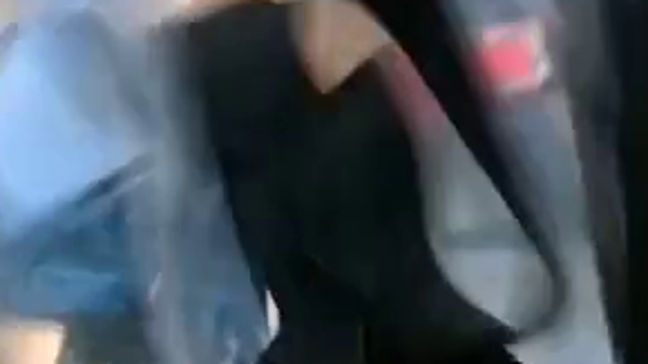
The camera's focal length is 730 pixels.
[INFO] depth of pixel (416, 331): 0.083 m
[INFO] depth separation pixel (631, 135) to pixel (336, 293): 0.034 m
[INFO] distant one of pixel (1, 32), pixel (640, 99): pixel (1, 32)
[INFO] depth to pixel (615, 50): 0.065 m
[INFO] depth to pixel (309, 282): 0.098 m
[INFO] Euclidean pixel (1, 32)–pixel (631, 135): 0.304 m
